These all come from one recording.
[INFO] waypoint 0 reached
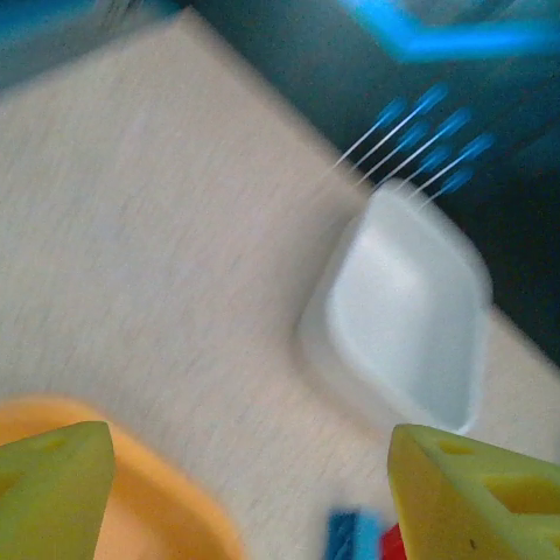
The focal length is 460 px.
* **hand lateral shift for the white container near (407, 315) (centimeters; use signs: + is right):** 16.6
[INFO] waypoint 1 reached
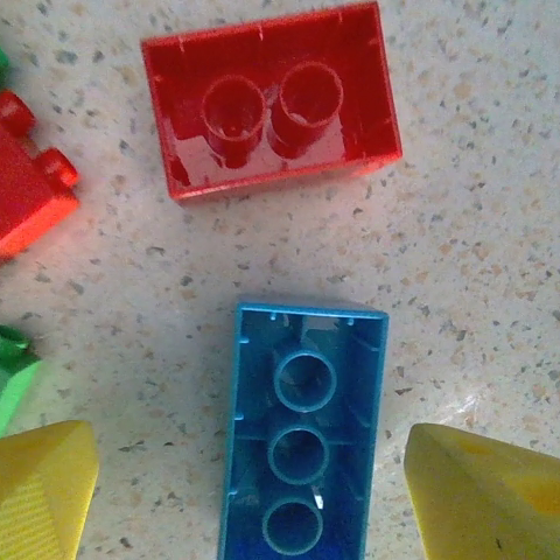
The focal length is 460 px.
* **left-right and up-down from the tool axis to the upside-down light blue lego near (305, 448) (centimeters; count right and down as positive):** 1.2, 0.7
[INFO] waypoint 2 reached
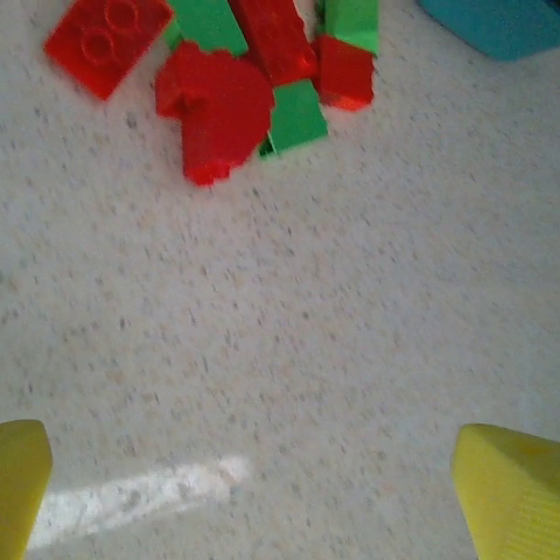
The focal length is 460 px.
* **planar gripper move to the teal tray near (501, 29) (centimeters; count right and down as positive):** 16.4, -8.5
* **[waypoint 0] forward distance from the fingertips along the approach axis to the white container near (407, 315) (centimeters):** 34.7
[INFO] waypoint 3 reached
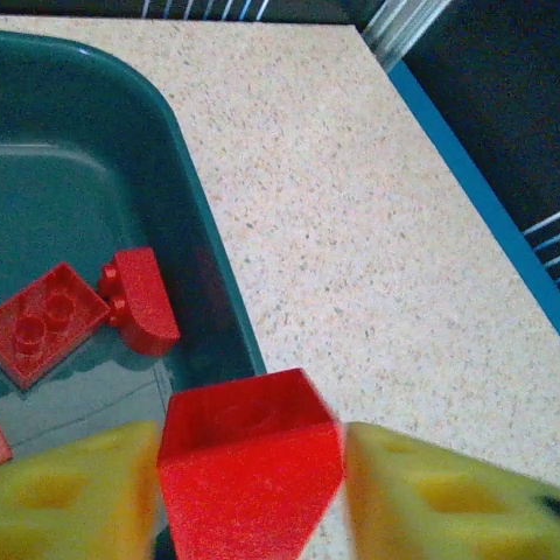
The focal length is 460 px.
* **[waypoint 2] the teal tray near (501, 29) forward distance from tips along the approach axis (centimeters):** 27.6
